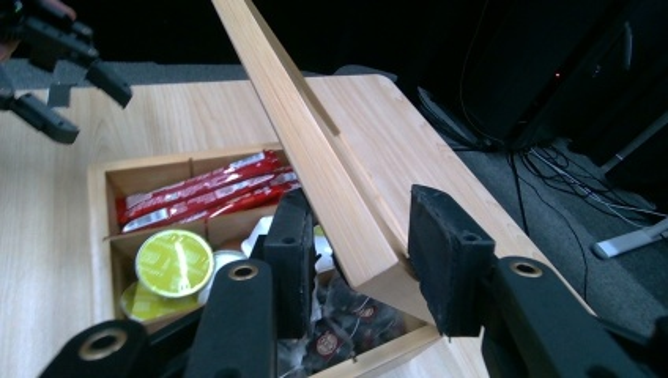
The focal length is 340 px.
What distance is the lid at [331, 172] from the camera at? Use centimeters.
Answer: 9.4 cm
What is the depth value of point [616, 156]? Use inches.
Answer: 70.6 in
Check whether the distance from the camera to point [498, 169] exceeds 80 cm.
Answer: Yes
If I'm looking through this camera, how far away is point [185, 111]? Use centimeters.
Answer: 45.7 cm
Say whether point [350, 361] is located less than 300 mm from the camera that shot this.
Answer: Yes
